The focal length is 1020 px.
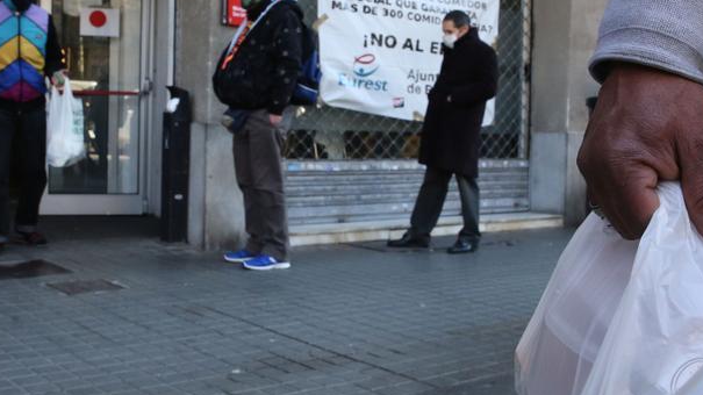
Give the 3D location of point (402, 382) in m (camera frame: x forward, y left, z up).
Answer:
(4.37, -0.22, -0.79)

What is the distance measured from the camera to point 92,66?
31.3 ft

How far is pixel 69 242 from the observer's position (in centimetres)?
785

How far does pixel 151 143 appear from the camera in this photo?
941 centimetres

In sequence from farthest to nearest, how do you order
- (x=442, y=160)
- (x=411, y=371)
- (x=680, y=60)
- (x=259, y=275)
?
1. (x=442, y=160)
2. (x=259, y=275)
3. (x=411, y=371)
4. (x=680, y=60)

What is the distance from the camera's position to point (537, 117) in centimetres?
1077

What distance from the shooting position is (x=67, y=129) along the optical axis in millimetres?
7742

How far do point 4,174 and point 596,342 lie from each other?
6191mm

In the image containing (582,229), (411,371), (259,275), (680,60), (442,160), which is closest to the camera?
(680,60)

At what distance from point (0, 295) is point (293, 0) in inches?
105

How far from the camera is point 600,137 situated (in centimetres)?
139

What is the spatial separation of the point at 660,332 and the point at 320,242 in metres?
7.11

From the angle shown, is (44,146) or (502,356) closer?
(502,356)

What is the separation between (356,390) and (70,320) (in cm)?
181

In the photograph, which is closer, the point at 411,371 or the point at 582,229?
the point at 582,229

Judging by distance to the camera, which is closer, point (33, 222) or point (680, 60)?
point (680, 60)

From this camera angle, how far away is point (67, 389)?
13.5 ft

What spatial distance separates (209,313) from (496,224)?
16.3ft

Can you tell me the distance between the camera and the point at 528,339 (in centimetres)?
174

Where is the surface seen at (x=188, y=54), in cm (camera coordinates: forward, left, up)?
(792, 126, 112)

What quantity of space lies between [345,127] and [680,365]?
8079 millimetres

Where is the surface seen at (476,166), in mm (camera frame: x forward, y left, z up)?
(8272, -1010, 249)

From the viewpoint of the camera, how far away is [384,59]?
956cm
